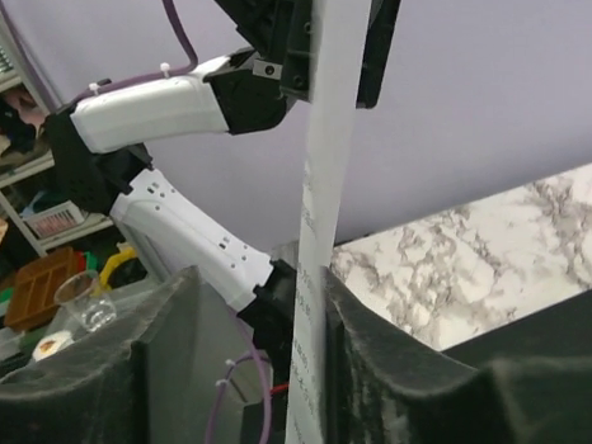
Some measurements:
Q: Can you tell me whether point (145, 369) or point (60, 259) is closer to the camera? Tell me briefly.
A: Point (145, 369), I think.
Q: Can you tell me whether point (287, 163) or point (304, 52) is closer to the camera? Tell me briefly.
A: Point (304, 52), I think.
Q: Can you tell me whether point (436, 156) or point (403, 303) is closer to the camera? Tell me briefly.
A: Point (403, 303), I think.
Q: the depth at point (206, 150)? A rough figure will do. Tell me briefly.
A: I'd estimate 83 cm.
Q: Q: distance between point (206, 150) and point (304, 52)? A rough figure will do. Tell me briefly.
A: Roughly 57 cm in a straight line.
